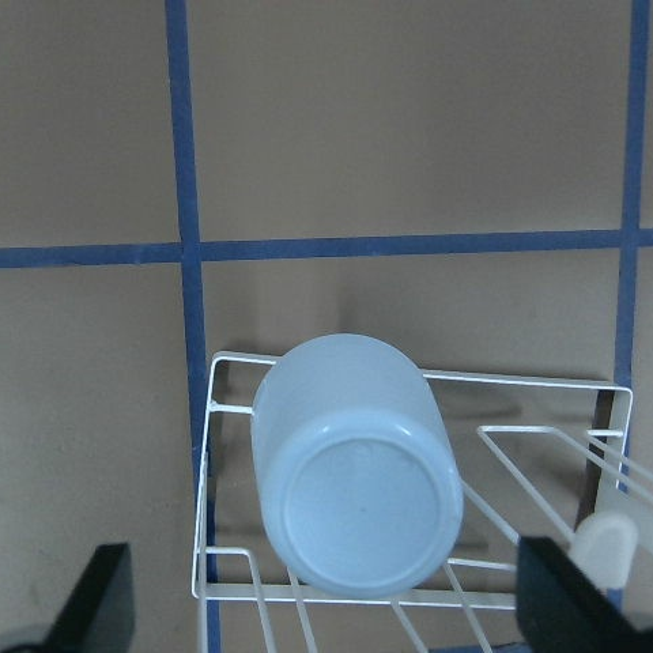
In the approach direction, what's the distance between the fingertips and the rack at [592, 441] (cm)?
17.7 cm

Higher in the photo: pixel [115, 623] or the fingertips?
the fingertips

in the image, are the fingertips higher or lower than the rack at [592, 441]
lower

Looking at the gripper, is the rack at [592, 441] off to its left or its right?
right

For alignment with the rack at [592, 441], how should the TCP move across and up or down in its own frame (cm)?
15.8 cm to the right, then 2.3 cm down

